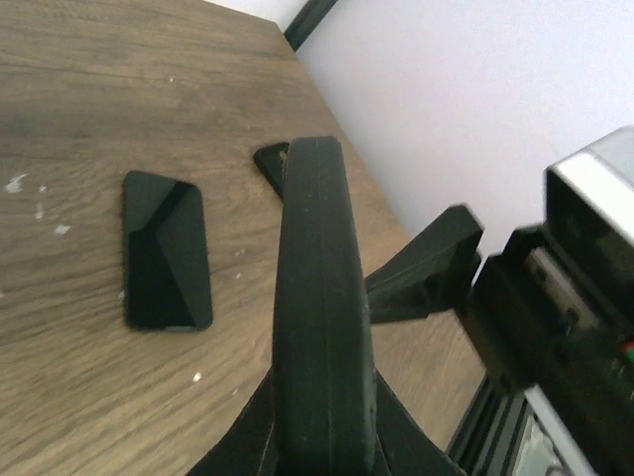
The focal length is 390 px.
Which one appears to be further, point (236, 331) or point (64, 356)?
point (236, 331)

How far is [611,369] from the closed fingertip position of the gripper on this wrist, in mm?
99

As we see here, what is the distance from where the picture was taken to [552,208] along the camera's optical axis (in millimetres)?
125

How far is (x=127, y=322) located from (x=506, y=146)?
56.2 centimetres

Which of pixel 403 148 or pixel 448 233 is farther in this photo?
pixel 403 148

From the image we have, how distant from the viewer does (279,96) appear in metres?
0.592

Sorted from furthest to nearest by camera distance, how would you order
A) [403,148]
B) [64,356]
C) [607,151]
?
[403,148] → [64,356] → [607,151]

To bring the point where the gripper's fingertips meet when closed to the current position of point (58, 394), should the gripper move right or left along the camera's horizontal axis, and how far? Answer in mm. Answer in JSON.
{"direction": "left", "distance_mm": 166}

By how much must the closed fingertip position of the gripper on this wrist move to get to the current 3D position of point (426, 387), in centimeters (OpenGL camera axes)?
(13.4, -15.1, -39.8)

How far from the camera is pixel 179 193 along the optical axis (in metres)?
0.368

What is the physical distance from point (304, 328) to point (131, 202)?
32.2 centimetres

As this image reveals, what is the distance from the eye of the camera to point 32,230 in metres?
0.276

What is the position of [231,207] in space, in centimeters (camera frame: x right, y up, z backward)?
(-9.6, 3.6, -41.5)

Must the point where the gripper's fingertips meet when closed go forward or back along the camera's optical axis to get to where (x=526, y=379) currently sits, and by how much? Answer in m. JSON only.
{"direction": "forward", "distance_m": 0.075}

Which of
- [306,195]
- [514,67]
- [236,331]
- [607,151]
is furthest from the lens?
[514,67]

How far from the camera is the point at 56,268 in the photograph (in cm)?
27.5

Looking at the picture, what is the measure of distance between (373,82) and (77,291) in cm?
58.8

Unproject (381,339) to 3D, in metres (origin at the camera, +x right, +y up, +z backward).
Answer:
(0.075, -0.121, -0.478)

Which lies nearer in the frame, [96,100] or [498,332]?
[498,332]

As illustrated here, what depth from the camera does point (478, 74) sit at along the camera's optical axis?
59.1cm

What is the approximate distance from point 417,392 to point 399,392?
0.116 feet

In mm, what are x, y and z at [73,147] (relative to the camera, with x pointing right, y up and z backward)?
(-212, 80, -329)

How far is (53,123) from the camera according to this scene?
326 mm

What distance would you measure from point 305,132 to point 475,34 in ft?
0.974

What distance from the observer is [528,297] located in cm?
16.8

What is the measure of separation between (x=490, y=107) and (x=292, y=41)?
395mm

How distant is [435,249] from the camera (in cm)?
16.5
